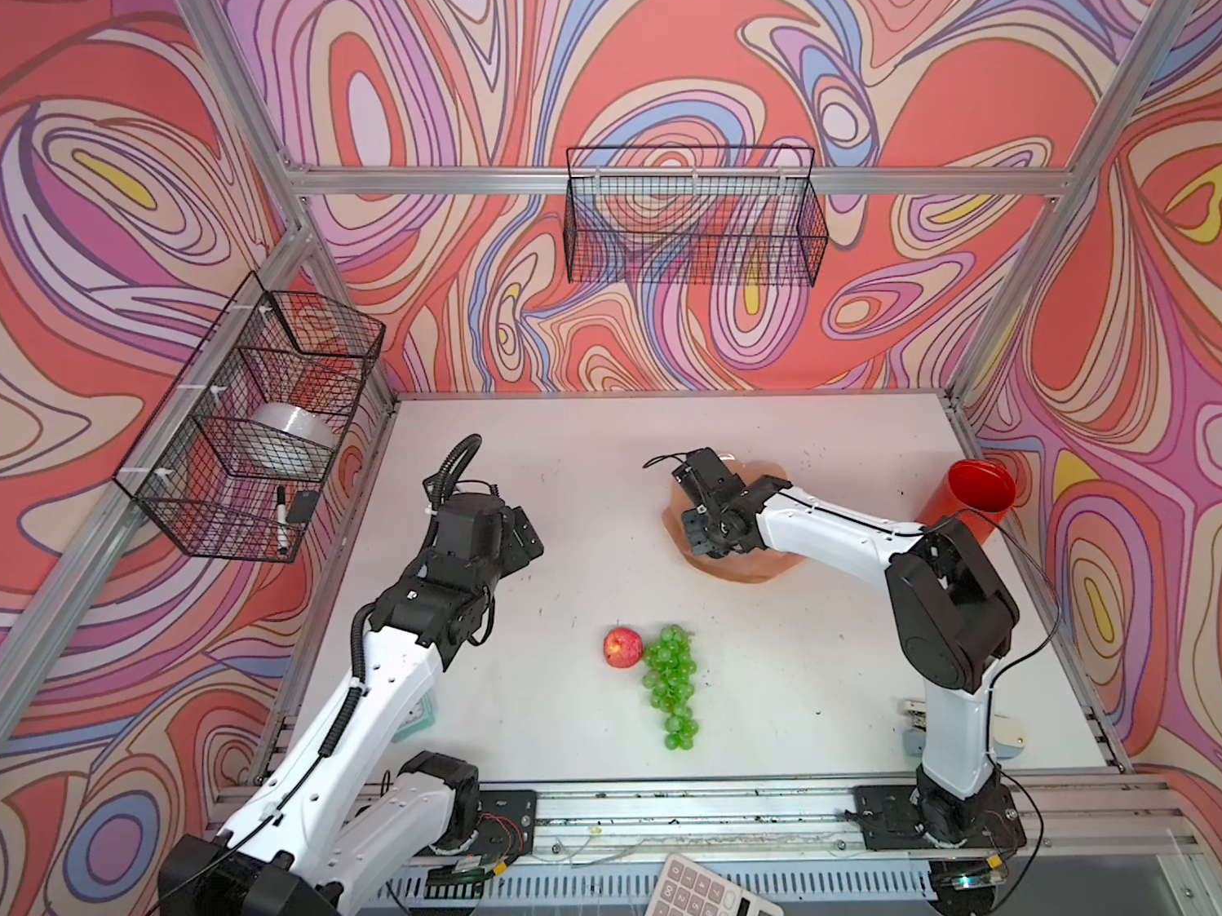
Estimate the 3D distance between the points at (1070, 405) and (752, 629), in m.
0.618
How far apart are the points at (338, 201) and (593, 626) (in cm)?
78.4
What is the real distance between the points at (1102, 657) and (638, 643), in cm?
69.3
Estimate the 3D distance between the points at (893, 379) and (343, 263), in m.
1.092
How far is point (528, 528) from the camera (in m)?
0.737
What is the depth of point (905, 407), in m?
1.256
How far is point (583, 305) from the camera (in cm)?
112.2
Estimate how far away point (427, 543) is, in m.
0.612
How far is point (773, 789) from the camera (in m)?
0.783
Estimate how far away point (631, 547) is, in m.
1.018
